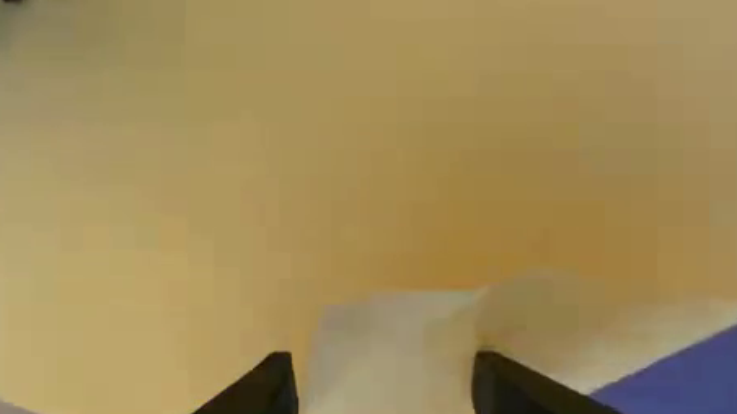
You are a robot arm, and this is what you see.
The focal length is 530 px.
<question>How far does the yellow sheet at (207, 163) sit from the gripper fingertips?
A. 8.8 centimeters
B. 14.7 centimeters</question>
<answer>A.</answer>
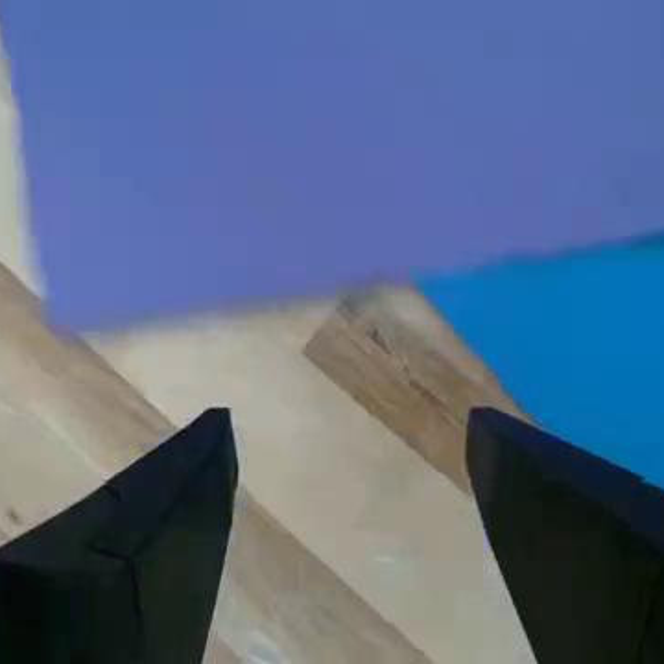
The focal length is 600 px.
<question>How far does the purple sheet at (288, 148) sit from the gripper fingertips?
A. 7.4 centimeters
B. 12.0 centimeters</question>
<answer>B.</answer>
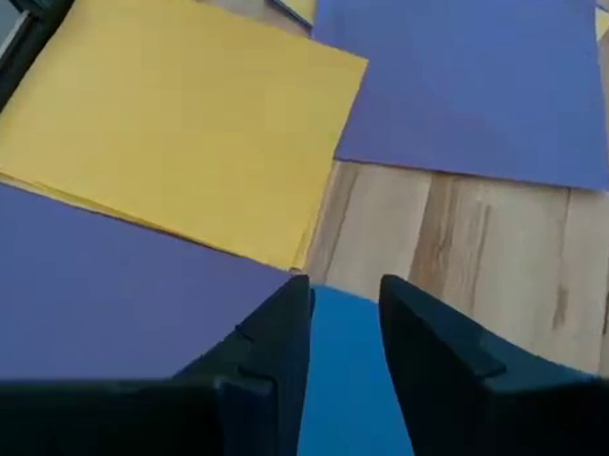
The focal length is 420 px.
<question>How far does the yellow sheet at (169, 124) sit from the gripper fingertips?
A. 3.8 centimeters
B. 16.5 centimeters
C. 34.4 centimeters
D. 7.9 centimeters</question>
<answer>C.</answer>
